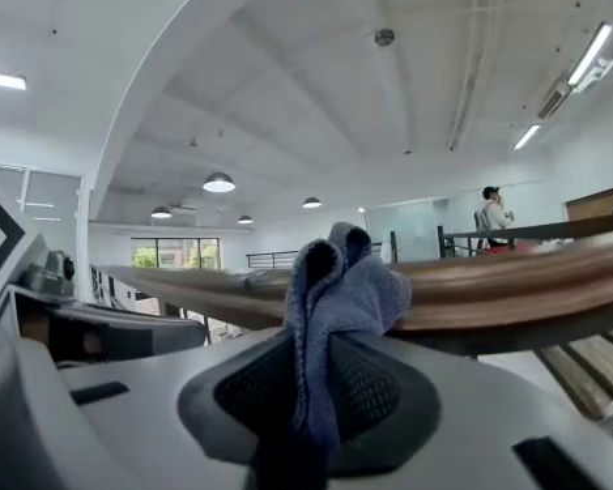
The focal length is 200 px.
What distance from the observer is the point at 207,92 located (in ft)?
8.00

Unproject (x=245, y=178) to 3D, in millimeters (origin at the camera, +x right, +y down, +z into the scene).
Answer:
(-1985, -2123, 5965)

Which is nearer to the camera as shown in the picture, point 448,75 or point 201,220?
point 448,75

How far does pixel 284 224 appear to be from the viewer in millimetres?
7661

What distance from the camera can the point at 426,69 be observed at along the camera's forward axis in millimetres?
2106

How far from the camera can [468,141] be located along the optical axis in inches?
154.95

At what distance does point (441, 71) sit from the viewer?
6.773 ft

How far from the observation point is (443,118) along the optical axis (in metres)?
3.32

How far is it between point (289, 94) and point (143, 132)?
295.0 centimetres

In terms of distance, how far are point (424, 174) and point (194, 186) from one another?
706.3 centimetres

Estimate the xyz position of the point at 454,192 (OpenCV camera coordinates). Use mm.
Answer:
(4229, -1437, 4716)

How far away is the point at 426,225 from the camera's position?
21.297 feet

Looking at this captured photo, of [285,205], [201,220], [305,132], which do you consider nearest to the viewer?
[305,132]

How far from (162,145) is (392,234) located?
639.0 centimetres

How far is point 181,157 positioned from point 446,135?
671.0 centimetres

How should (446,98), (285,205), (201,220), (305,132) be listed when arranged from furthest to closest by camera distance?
(285,205) → (201,220) → (305,132) → (446,98)

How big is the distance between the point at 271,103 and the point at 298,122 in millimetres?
797

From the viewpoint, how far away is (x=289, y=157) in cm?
507.0

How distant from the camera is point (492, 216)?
7.369ft

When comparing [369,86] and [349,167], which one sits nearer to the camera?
[369,86]

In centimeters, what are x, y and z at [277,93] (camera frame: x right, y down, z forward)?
(-50.2, -255.3, 277.9)

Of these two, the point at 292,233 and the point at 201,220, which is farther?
the point at 292,233

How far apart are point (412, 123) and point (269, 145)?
3410 millimetres
